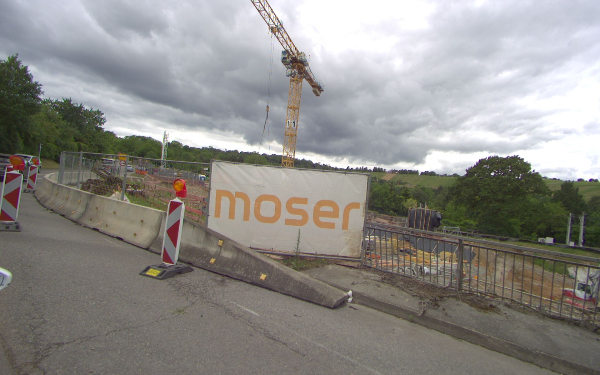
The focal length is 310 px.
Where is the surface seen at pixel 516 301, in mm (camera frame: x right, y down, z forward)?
(20256, 9565, 29013)

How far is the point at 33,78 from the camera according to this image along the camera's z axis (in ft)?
111

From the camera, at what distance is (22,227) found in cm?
721

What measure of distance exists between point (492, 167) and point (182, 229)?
86.3 meters

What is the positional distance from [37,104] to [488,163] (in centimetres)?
8754

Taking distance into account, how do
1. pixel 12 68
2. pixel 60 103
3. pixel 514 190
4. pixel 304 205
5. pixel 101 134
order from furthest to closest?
pixel 514 190, pixel 101 134, pixel 60 103, pixel 12 68, pixel 304 205

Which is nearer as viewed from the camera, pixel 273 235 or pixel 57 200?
pixel 273 235

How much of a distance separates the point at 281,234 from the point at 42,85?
4110cm

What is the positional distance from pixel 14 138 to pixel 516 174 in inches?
3492

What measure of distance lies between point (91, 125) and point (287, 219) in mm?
73777

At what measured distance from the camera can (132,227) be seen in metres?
7.24

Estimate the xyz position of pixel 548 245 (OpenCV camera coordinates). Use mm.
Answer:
(47200, 9041, 58781)

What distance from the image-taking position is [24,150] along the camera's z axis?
37.7 metres

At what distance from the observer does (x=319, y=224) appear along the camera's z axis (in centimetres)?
661

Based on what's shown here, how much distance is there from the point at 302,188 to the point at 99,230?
17.4 feet

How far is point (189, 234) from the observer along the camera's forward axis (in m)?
5.83

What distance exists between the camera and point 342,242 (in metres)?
6.66

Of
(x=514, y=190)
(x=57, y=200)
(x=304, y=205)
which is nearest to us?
(x=304, y=205)

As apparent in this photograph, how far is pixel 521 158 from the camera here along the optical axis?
75128mm

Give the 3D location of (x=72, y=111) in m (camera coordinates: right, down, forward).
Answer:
(-46.64, -16.54, 62.80)

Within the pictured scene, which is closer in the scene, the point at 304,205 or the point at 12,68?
the point at 304,205

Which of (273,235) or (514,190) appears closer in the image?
(273,235)

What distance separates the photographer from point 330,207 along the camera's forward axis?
6.58 meters
